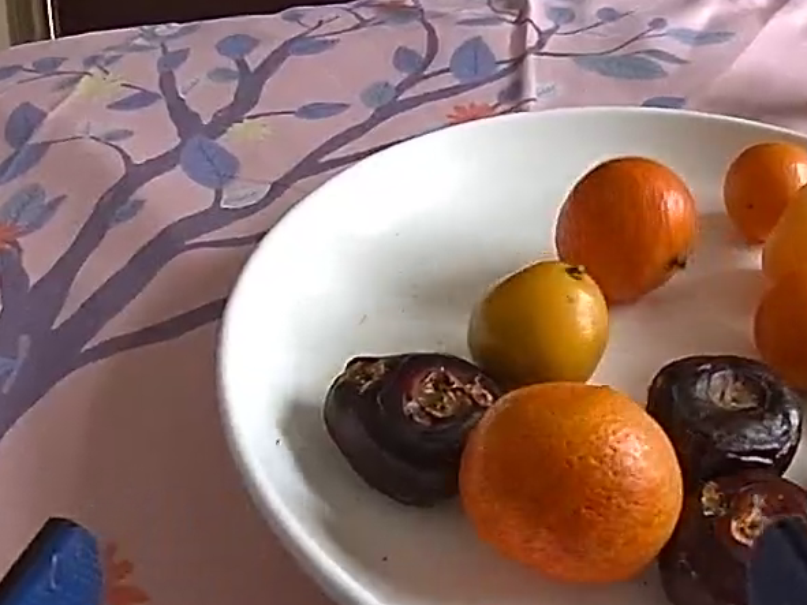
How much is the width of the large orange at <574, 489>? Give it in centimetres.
I'd say 4.5 cm.
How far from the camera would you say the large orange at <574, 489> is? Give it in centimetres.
15.7 cm or so.
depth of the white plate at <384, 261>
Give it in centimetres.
The white plate at <384, 261> sits about 27.5 cm away.
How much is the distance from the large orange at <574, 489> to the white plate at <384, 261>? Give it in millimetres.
I get 134 mm.
